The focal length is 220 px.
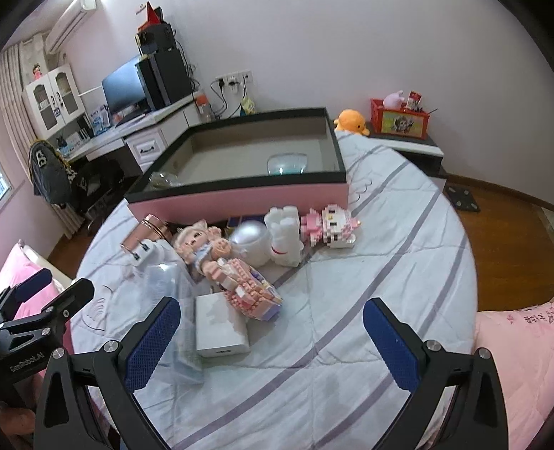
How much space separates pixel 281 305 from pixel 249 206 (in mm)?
112

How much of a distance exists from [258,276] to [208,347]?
2.77 inches

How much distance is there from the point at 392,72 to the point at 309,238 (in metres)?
1.367

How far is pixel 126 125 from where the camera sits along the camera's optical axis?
108.2cm

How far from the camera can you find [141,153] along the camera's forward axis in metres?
1.074

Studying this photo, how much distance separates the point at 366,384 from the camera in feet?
0.373

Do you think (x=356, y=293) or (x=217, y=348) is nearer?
(x=217, y=348)

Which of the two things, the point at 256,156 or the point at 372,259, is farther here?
the point at 256,156

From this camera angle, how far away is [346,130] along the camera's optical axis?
3.410 feet

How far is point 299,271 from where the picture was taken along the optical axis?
0.196m

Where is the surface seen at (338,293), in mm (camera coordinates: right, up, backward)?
(52, -57, -173)

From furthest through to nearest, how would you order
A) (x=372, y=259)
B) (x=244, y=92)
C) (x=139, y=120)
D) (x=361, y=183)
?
1. (x=244, y=92)
2. (x=139, y=120)
3. (x=361, y=183)
4. (x=372, y=259)

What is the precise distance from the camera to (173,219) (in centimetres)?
26.5

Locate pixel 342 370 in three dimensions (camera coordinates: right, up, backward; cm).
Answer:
(4.8, -10.2, -12.6)

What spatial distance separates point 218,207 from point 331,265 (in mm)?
138

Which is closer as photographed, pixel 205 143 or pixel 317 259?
pixel 317 259

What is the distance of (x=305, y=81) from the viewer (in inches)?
44.63

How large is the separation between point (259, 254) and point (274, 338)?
0.072m

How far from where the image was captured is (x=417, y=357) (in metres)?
0.055

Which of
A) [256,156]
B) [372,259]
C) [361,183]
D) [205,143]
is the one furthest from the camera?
[205,143]

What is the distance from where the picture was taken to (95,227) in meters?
1.583

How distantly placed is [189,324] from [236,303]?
0.134 feet

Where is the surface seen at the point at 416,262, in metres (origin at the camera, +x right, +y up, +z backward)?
(0.134, -0.033, -0.177)
